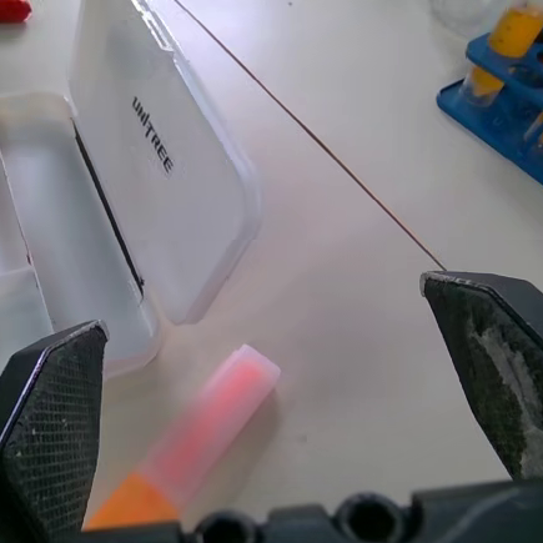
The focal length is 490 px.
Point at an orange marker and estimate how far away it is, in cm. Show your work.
Position in the image: (156, 492)
Edge pixels: (166, 435), (208, 471)
Apparent span = √((208 − 166)² + (471 − 435)²) = 55 px
True span ≈ 2.4 cm
Distance = focal length × true span ÷ apparent span = 490 × 2.4 ÷ 55 = 21.4 cm
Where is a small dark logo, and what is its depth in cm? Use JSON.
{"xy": [150, 134], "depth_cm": 22.2}
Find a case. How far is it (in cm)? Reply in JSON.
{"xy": [75, 200], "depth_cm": 27.3}
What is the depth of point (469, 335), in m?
0.083
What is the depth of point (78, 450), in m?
0.082
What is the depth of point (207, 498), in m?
0.205
